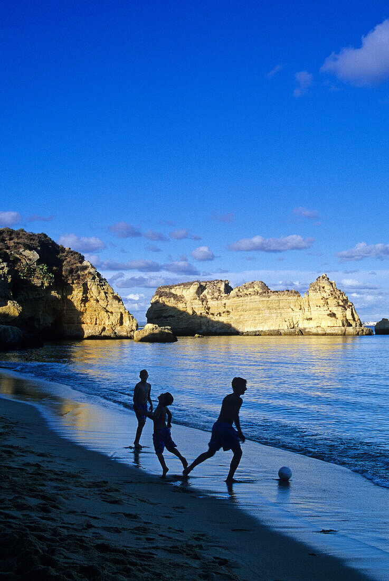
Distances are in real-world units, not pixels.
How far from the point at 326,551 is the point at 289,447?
5449mm

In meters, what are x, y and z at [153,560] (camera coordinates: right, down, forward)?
(-0.31, 2.04, 3.07)

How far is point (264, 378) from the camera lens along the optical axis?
21.2 meters

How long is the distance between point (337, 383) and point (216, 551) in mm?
18309

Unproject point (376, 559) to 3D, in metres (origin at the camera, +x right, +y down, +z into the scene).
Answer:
(1.69, 2.50, 3.78)

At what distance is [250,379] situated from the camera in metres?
21.0

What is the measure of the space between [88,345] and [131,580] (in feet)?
158

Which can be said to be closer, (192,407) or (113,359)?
(192,407)

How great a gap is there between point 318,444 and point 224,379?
11839mm

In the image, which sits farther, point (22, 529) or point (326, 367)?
point (326, 367)

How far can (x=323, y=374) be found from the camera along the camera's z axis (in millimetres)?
23859

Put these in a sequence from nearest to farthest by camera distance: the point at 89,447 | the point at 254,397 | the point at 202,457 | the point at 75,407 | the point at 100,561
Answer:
the point at 100,561
the point at 202,457
the point at 89,447
the point at 75,407
the point at 254,397

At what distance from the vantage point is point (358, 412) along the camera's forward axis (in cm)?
1317

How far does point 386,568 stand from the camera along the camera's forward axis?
142 inches

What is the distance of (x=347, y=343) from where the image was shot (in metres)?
63.4

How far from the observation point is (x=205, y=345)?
2178 inches

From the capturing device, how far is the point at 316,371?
1004 inches

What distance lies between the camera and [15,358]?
29047 millimetres

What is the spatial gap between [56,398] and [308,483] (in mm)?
10401

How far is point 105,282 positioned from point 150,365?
140ft

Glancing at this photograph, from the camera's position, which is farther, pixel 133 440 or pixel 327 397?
pixel 327 397

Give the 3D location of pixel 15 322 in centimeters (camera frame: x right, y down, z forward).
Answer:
(-1717, 306, 3897)

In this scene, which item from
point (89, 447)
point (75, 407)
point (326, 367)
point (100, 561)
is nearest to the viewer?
point (100, 561)
